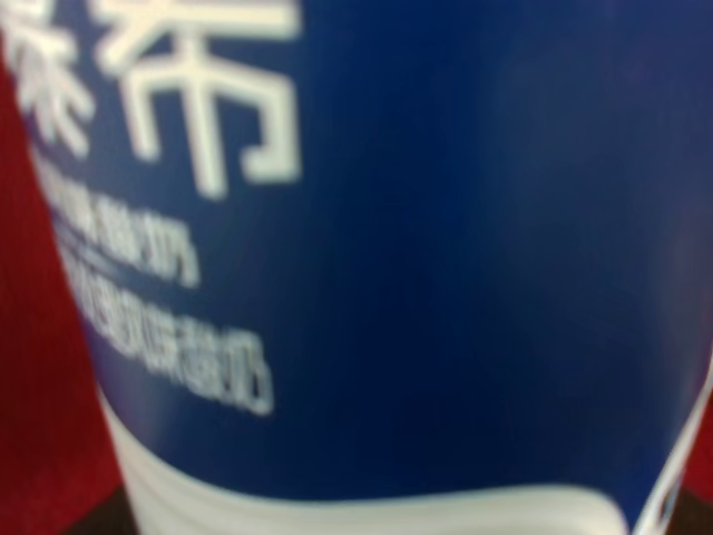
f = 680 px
What distance separates the surface at x=39, y=459 from the camera?
290 millimetres

Work out how far the surface at x=54, y=311 is from the camera's viewpoint.
294 millimetres

What is the true 3D distance from the surface at x=44, y=258 to the surface at x=42, y=369?
48 millimetres

Please compute the straight-line distance between the surface at x=5, y=400 and the surface at x=48, y=232.
74 millimetres

What's the camera's distance to the surface at x=48, y=232?
296 millimetres

Any idea how far the surface at x=39, y=459 is from the surface at x=59, y=421?
18 millimetres

What's the distance from my viewpoint to the surface at x=42, y=369?
292 millimetres

